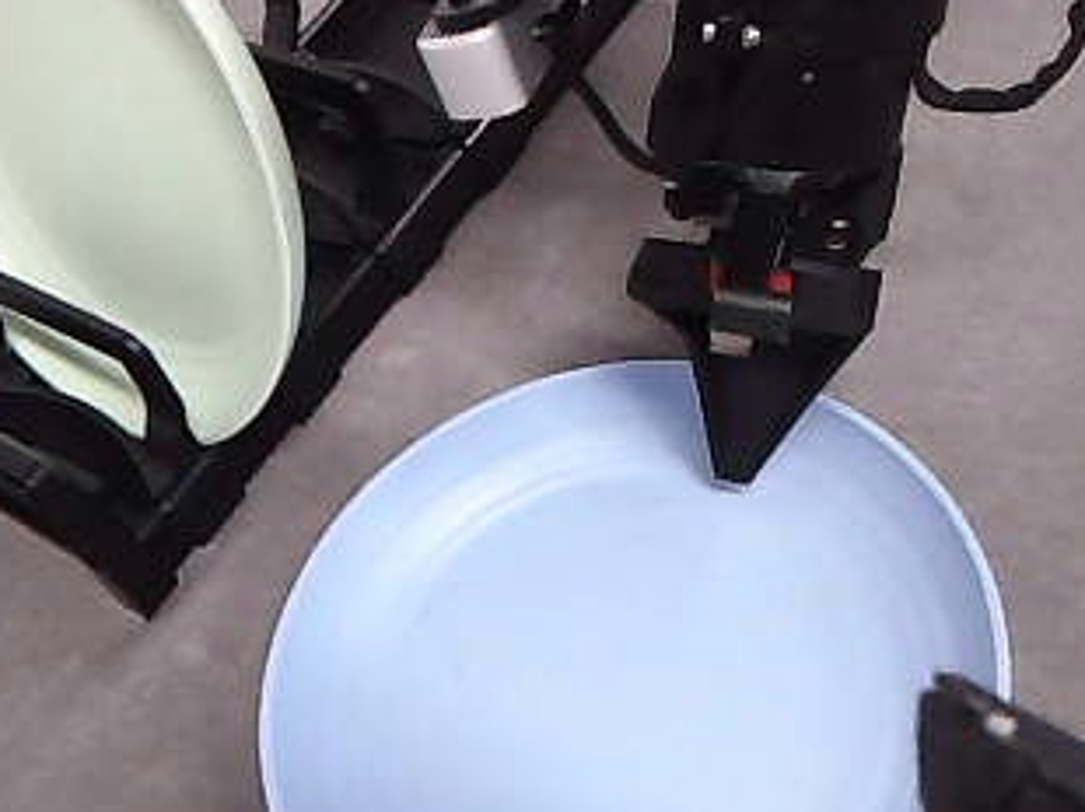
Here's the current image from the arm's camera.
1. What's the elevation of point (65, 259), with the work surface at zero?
about 4.8 centimeters
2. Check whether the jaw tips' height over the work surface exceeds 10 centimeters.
yep
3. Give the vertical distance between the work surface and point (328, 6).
about 2.3 centimeters
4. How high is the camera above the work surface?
about 40.2 centimeters
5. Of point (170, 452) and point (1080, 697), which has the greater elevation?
point (170, 452)
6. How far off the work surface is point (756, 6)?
about 15.4 centimeters
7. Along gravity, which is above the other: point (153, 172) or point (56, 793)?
point (153, 172)
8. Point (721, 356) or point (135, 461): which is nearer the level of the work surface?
point (135, 461)
